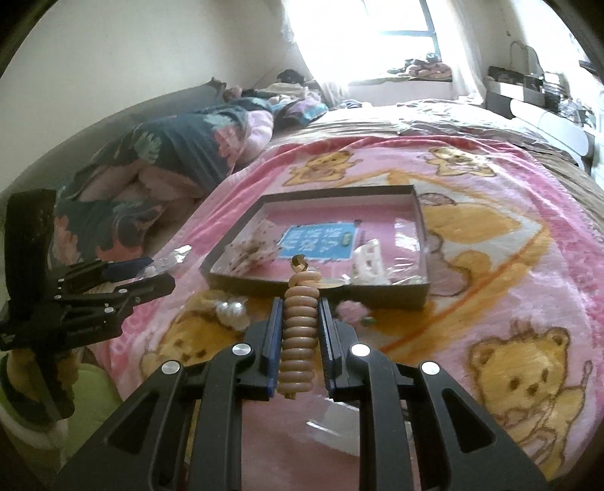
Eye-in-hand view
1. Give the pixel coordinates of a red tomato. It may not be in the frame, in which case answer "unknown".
unknown
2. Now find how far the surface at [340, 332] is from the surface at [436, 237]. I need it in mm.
Close to 280 mm.
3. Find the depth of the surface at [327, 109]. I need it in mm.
1567 mm from the camera.
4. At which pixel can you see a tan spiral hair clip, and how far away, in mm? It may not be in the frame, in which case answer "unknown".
[298, 340], 105 mm
